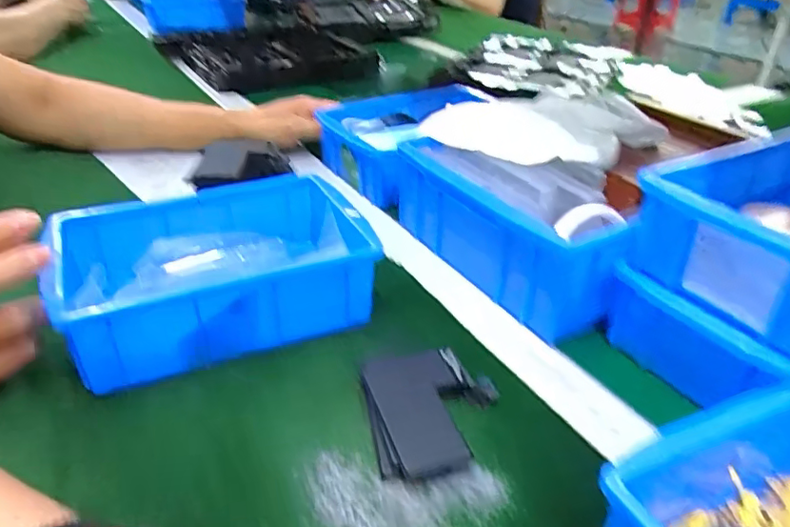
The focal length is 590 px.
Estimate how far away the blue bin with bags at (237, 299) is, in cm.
40.2
